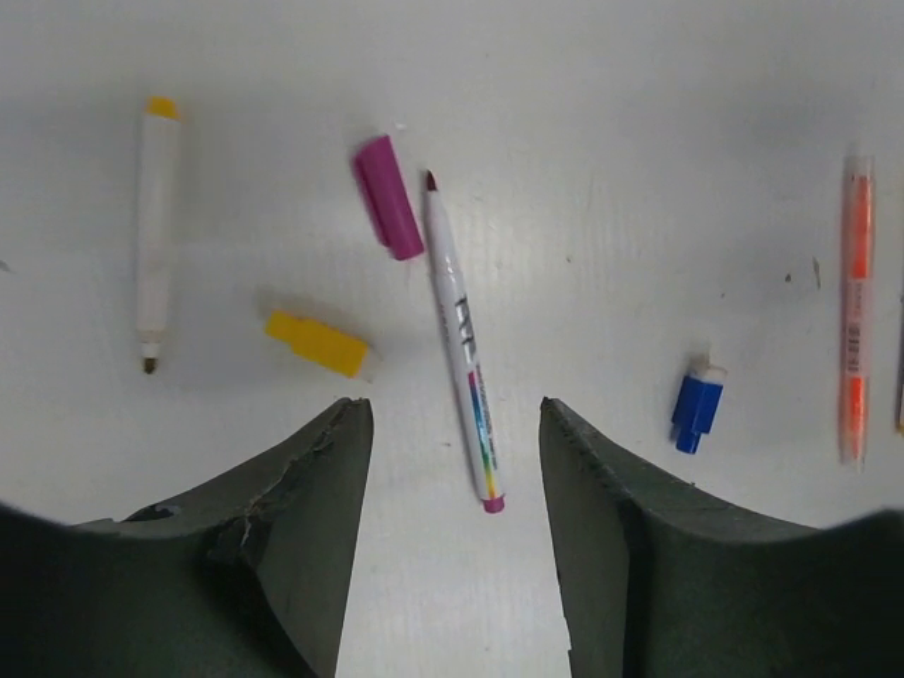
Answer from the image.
How wide does the yellow cap at (x=321, y=345) measure? Give it in millimeters. A rough figure will do. -> 13 mm.
How wide should I open the fingers to get around the purple cap at (x=377, y=173)? Give it in millimeters. A rough figure will do. -> 14 mm.
Compute the real length of the blue cap at (x=701, y=387). Give it in millimeters. A rough figure will do. -> 39 mm.
Report the depth value at the yellow cap at (x=321, y=345). Give it in millimeters. A rough figure will do. -> 192 mm.
